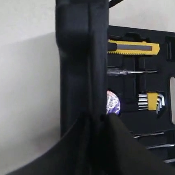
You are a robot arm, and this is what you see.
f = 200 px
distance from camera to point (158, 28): 0.429m
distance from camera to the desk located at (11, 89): 0.320m
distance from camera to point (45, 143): 0.339m
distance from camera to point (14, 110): 0.322m
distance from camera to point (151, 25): 0.423m
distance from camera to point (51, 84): 0.341m
